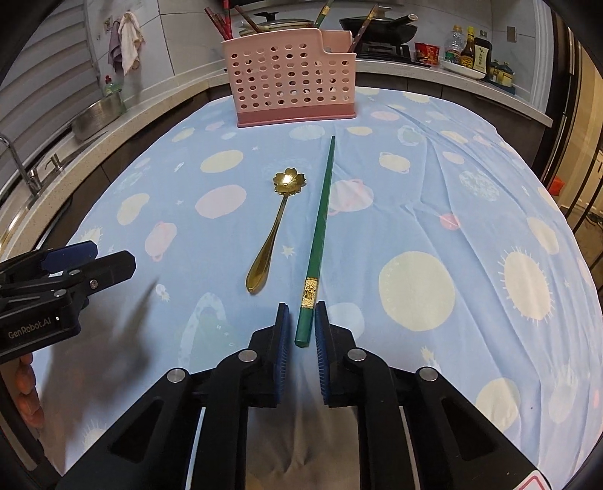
The camera depth at point (391, 314) is 12.1 cm.
Checking point (366, 152) against point (486, 239), the farther from the camera turns out to be point (366, 152).
Seen from the camera, point (256, 357) lies at a depth of 7.6 cm.
The camera's distance to point (227, 124) comes out to 33.2 cm.
A string stretched from point (256, 357) to point (366, 152) would measure 22.9 cm.
The camera sees point (295, 221) at a depth of 17.2 cm.
Point (267, 174) is at a depth of 21.6 cm.
